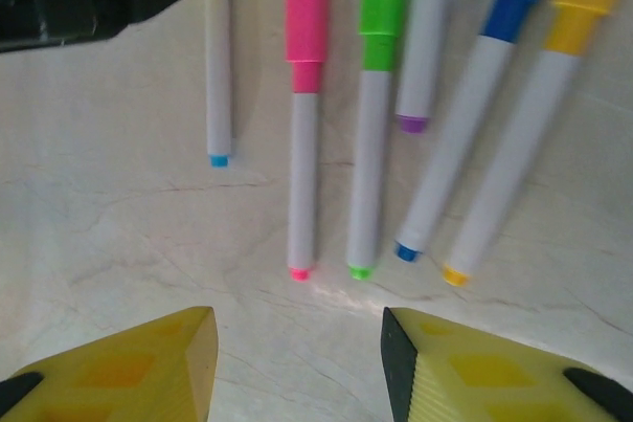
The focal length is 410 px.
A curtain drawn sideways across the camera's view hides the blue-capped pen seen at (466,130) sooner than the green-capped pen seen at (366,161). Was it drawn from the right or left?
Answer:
right
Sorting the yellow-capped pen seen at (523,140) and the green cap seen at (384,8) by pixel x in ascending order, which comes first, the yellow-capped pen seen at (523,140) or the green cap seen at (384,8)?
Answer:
the green cap
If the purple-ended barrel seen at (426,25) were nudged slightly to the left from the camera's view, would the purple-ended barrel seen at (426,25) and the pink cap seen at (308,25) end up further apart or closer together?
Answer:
closer together
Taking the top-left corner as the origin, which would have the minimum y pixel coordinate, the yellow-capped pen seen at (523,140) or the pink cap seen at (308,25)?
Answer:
the pink cap
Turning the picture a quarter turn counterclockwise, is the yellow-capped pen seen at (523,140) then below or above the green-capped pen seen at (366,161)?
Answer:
above
